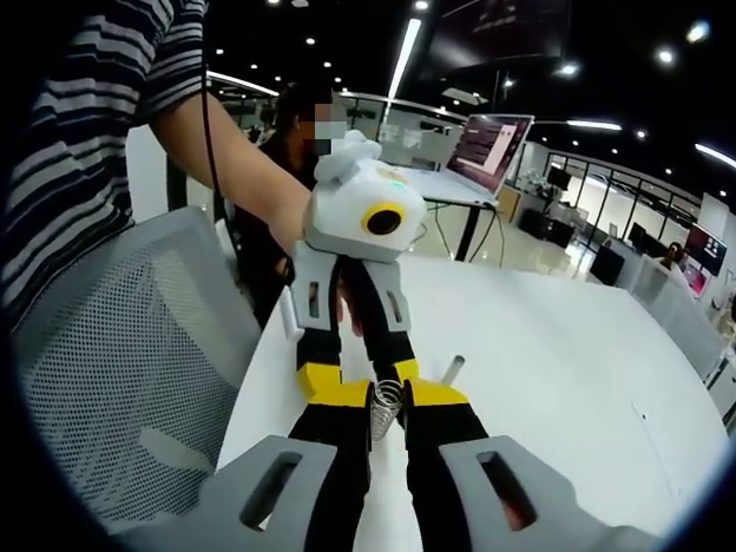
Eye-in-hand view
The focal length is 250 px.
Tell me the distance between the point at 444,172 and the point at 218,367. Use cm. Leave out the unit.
84
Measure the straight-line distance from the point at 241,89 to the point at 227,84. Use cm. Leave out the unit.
43
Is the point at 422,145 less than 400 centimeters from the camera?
no
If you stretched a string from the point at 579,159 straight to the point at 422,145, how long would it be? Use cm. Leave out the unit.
377
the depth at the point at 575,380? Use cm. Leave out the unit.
26
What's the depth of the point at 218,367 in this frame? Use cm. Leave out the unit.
21
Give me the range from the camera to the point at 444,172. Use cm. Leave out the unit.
79
